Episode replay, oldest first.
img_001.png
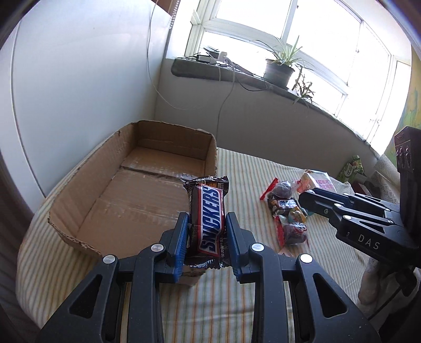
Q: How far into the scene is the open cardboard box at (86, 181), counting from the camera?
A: 6.8 in
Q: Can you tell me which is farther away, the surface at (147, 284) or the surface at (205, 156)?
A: The surface at (205, 156)
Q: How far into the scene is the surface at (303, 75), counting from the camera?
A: 20.9 in
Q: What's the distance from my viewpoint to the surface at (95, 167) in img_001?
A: 7.5 in
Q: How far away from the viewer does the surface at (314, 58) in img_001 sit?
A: 39.2 in
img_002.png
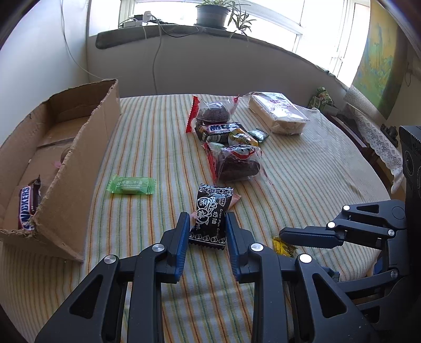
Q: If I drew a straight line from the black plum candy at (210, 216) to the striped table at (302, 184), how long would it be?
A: 5.5 in
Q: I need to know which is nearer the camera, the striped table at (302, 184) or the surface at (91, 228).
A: The surface at (91, 228)
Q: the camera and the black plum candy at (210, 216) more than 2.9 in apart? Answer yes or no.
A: Yes
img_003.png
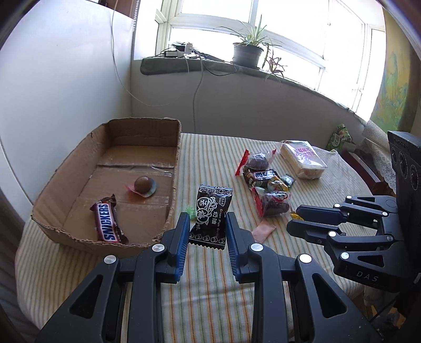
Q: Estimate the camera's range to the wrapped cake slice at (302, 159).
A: 12.6 in
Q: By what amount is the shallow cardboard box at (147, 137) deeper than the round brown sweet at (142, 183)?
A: 3.9 in
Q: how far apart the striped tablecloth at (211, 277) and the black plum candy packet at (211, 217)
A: 3.3 in
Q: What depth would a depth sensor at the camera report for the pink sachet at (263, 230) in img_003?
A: 8.1 in
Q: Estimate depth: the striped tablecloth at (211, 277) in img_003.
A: 6.0 in
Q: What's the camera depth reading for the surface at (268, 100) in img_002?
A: 11.1 in
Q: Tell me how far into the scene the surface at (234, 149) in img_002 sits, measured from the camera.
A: 6.1 in
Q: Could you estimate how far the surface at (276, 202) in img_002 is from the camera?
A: 6.3 in
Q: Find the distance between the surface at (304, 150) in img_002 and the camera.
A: 9.7 in
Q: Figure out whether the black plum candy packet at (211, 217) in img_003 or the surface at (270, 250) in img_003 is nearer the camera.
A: The surface at (270, 250) in img_003
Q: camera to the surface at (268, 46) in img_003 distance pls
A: 18.4 in
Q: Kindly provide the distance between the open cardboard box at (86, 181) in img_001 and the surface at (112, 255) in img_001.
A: 6.1 in
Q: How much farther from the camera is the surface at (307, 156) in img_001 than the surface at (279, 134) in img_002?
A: 20.4 in
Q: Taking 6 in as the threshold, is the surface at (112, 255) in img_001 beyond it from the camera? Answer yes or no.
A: No
